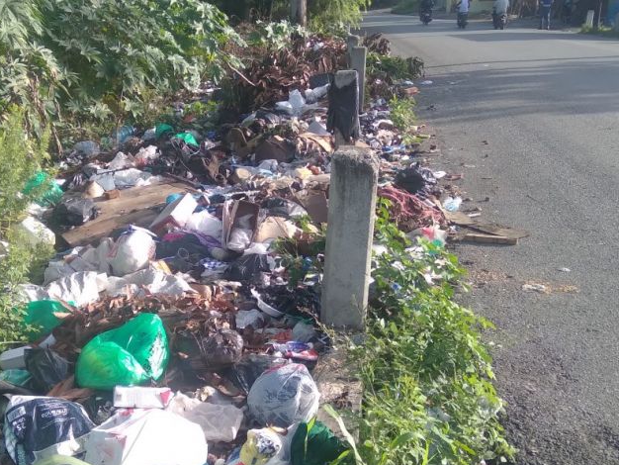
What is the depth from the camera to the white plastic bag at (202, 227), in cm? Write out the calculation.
Opposite edges: (185, 223), (222, 236)
Actual size across the view ≈ 27.5 cm
Size in the image = √((222 - 185)² + (236 - 223)²) = 39 px
Focal length ≈ 730 px
Depth = focal length · actual size / size in the image = 730 · 27.5 / 39 = 514.7 cm
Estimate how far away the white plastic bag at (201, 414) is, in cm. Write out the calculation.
Opposite edges: (167, 409), (241, 426)
Actual size across the view ≈ 31.3 cm
Size in the image = √((241 - 167)² + (426 - 409)²) = 76 px
Depth = focal length · actual size / size in the image = 730 · 31.3 / 76 = 300.6 cm
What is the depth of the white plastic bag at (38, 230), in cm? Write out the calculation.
Opposite edges: (24, 218), (55, 244)
Actual size across the view ≈ 28.3 cm
Size in the image = √((55 - 24)² + (244 - 218)²) = 40 px
Depth = focal length · actual size / size in the image = 730 · 28.3 / 40 = 516.5 cm
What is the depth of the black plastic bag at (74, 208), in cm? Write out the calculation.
Opposite edges: (51, 211), (98, 211)
Actual size across the view ≈ 36.2 cm
Size in the image = 98 - 51 = 47 px
Depth = focal length · actual size / size in the image = 730 · 36.2 / 47 = 562.3 cm
